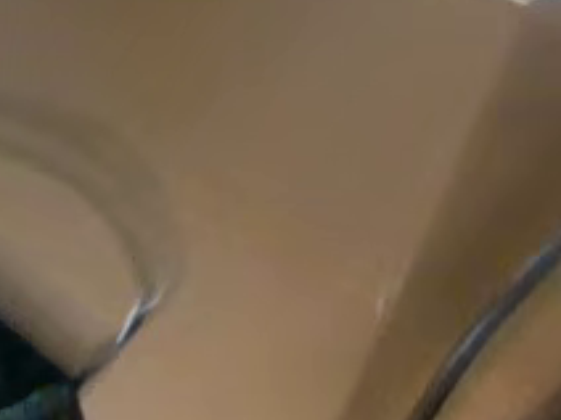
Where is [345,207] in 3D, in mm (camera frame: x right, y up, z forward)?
(81, 4, 1035)

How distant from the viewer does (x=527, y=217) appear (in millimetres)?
774

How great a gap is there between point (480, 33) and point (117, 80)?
0.44 metres

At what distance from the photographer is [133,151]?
1003 millimetres

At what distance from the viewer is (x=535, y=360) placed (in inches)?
25.54

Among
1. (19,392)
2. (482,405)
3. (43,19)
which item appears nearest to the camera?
(19,392)

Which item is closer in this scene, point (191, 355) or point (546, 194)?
point (546, 194)

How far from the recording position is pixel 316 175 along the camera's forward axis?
1028 millimetres

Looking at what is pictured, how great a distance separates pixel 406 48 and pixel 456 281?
314 millimetres

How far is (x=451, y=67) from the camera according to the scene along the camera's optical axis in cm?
104.2

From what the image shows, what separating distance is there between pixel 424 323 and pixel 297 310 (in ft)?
0.58

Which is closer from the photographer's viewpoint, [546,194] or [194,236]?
[546,194]

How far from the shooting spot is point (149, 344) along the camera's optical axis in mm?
1019

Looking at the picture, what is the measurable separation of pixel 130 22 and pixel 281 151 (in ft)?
0.74

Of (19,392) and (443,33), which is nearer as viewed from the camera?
(19,392)

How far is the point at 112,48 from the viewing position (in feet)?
3.26

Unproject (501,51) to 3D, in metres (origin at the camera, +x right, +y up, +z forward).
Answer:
(0.279, 0.200, 1.048)

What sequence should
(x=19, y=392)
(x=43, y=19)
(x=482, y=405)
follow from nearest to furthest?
(x=19, y=392) → (x=482, y=405) → (x=43, y=19)

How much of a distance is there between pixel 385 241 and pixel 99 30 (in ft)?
1.35

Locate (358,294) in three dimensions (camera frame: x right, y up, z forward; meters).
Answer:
(0.097, -0.101, 1.045)

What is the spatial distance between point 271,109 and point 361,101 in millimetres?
109

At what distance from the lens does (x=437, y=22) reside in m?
1.04

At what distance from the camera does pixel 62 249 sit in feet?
3.28
